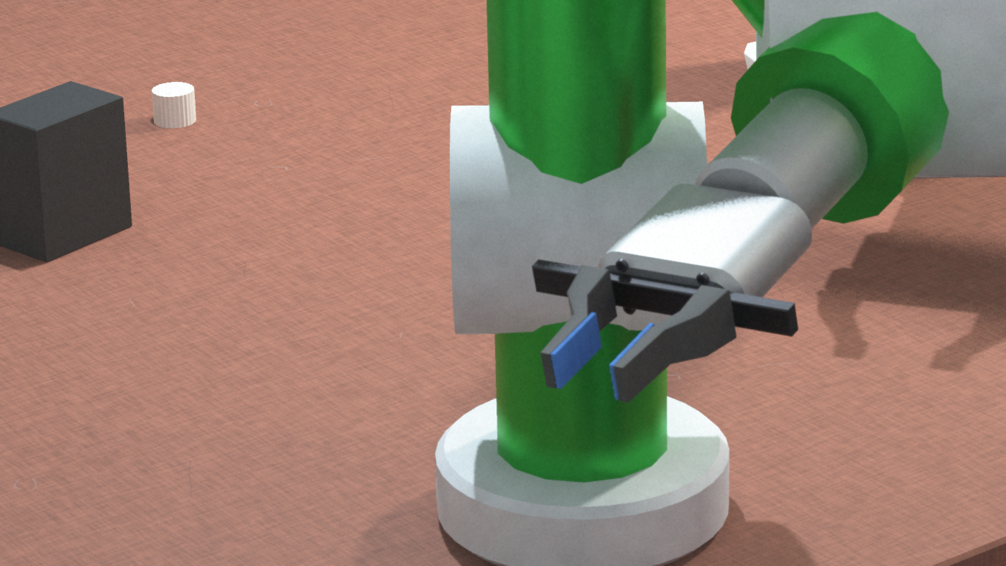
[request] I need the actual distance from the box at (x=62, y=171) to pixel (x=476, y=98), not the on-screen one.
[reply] 0.32 m
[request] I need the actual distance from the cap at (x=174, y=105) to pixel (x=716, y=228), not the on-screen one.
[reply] 0.80 m
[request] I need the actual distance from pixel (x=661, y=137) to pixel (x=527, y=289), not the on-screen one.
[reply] 0.09 m
